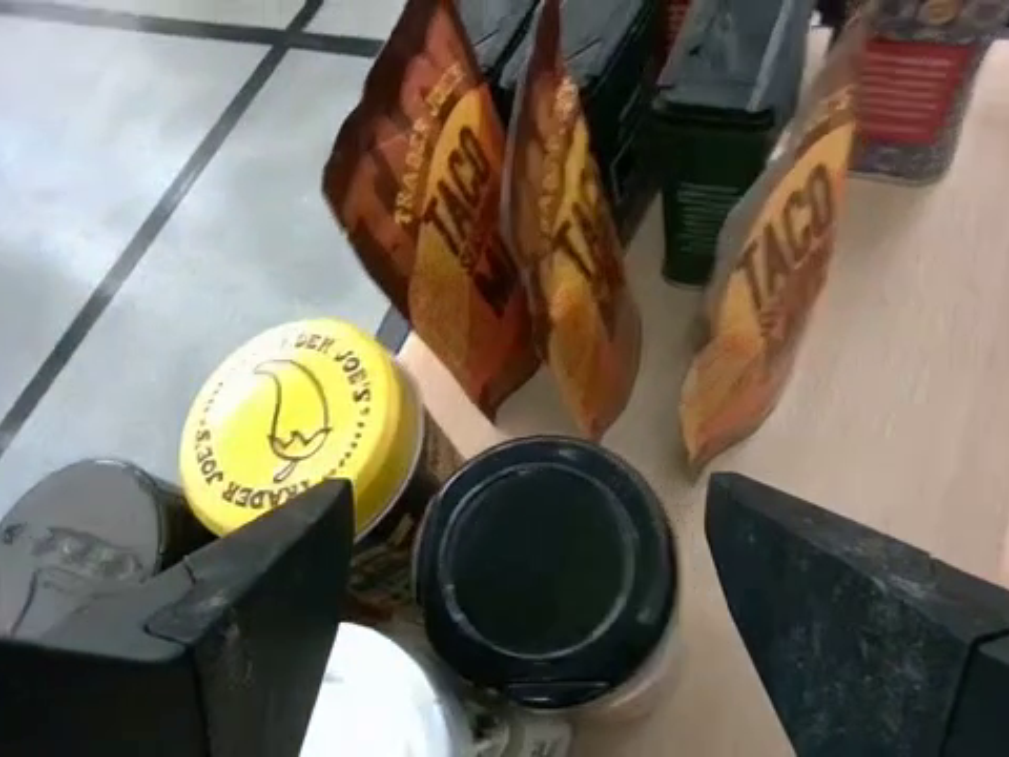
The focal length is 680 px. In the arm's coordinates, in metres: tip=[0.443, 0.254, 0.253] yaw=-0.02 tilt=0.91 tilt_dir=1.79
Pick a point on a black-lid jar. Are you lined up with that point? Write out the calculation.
Black-lid jar: pixel (543, 566)
Spot straight below the gripper: (535, 517)
Error right in the image ≈ 0.000 m
Error up in the image ≈ -0.008 m
Image right, in the arm's axes = (cos(yaw), sin(yaw)) = (cos(-0.02), sin(-0.02)) = (1.000, -0.020)
Image up, in the arm's axes = (-sin(yaw), cos(yaw)) = (0.020, 1.000)
Move = error right · image right + error up · image up = 0.000 · (1.000, -0.020) + (-0.008) · (0.020, 1.000) = (0.000, -0.008) m
Target = tip + move = (0.443, 0.254) + (0.000, -0.008) = (0.443, 0.246) m
Distance to move = √(0.000² + (-0.008)²) = 0.008 m
Lined up (within 0.02 m)? 0.008 < 0.02, so yes
